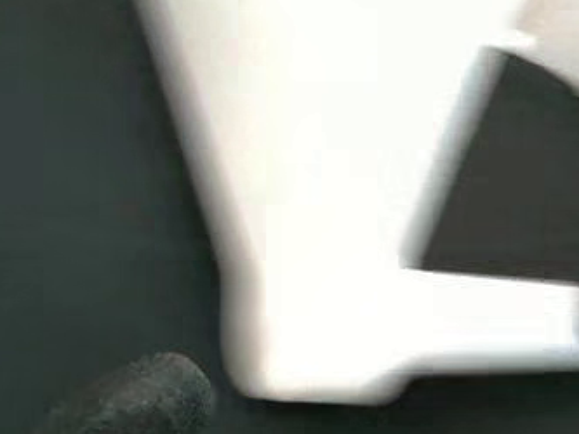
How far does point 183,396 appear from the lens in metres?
0.094

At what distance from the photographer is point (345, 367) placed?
0.841 feet

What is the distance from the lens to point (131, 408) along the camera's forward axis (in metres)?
0.082

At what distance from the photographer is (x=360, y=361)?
0.255m
